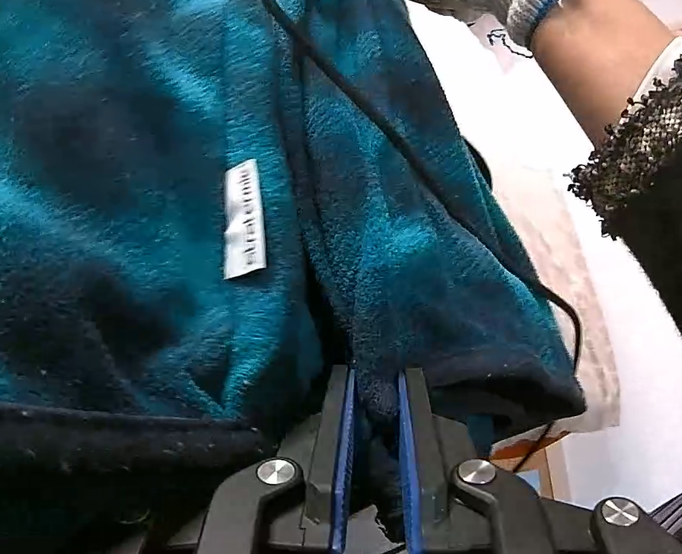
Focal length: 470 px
1. the depth at the garment near x=51, y=148? No need to be exact.
3in
2. Kindly provide the distance between the white sewn label near x=241, y=220 and the garment near x=51, y=148. No need to be exact.
2in
3. Compare the depth of the white sewn label near x=241, y=220 and the spot at pixel x=667, y=360. Which is farther?
the spot at pixel x=667, y=360
